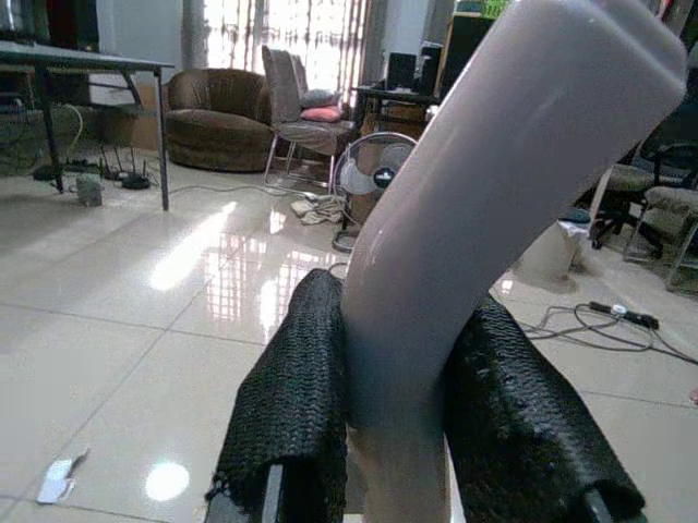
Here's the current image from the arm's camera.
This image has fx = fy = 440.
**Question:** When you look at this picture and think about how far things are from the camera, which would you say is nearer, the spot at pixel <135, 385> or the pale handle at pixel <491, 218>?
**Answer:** The pale handle at pixel <491, 218>.

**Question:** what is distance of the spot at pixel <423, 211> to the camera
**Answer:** 6.6 centimetres.

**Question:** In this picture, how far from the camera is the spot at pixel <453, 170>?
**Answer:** 6.3 centimetres.

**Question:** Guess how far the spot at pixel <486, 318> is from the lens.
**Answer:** 7.2 centimetres.

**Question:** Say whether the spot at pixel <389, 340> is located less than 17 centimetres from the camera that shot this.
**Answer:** Yes.

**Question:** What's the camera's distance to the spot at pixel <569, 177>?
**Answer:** 6.2 centimetres.

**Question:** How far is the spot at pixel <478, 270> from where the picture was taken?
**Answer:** 6.4 centimetres.

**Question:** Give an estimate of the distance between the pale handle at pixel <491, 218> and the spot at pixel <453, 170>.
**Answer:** 0.9 centimetres.

